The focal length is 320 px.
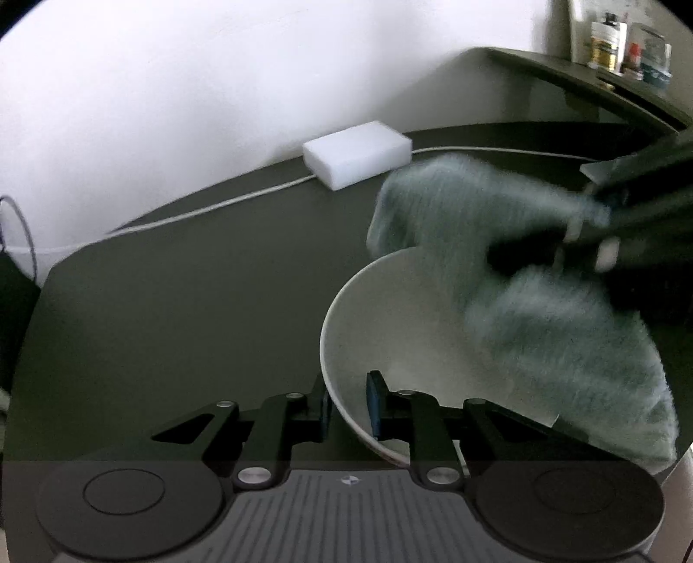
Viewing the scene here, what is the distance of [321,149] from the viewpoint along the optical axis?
0.327 meters

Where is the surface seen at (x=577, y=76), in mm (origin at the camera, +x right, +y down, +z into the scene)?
(249, -228, 229)

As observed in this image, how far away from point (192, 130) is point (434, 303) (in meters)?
0.331

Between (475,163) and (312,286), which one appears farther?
(475,163)

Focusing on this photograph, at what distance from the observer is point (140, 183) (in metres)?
0.332

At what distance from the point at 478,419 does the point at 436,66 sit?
41.5 centimetres

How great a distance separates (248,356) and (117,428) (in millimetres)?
120

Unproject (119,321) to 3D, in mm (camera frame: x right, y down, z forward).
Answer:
(-210, 33, 239)

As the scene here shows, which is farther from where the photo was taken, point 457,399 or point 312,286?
point 312,286

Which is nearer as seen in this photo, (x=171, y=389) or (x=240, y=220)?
(x=171, y=389)

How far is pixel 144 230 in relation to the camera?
0.333 meters

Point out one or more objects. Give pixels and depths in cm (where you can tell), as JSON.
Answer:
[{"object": "dark desk", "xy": [195, 282], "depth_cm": 25.8}, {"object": "white bowl", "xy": [368, 329], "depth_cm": 15.7}, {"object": "white cable", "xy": [216, 205]}]

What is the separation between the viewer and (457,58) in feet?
1.079

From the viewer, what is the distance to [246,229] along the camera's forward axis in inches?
11.67

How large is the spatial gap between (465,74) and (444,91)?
43 mm

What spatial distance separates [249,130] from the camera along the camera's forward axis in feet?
1.111

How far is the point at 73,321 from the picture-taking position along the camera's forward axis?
0.248 metres

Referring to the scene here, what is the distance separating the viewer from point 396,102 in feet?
1.196
